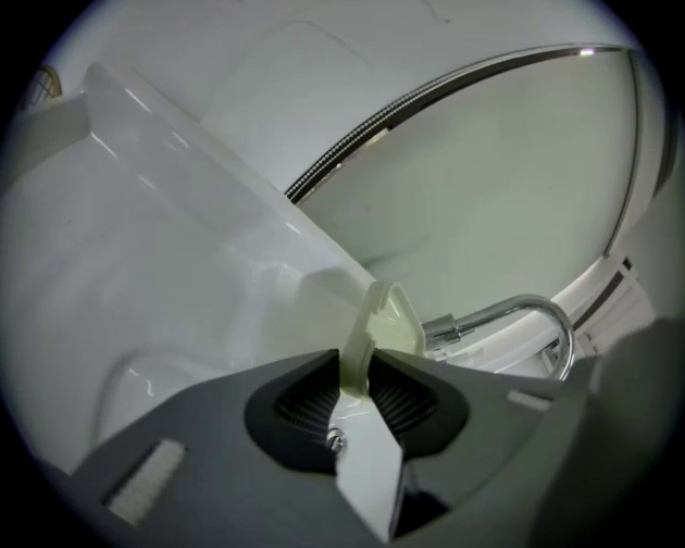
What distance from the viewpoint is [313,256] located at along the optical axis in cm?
14.7

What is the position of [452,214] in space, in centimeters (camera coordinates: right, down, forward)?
(22.9, -12.3, 28.9)

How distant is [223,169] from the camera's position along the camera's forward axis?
8.7 cm

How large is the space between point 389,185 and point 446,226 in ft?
0.529

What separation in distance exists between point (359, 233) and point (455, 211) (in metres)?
0.206

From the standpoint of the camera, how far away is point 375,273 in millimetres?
392

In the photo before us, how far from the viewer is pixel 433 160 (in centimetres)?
22.0

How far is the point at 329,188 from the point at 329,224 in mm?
68

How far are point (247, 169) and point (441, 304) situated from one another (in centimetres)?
61.9

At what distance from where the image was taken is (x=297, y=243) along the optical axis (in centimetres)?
13.5

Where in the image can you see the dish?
(385, 321)

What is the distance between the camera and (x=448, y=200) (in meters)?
0.269

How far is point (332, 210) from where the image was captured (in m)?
0.284

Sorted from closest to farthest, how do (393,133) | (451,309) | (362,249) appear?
1. (393,133)
2. (362,249)
3. (451,309)

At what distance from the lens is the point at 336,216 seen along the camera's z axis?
293 mm

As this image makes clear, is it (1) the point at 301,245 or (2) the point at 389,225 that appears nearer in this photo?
(1) the point at 301,245

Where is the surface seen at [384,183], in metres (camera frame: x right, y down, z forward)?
(0.071, -0.155, 0.252)

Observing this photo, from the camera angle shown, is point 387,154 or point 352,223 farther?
point 352,223
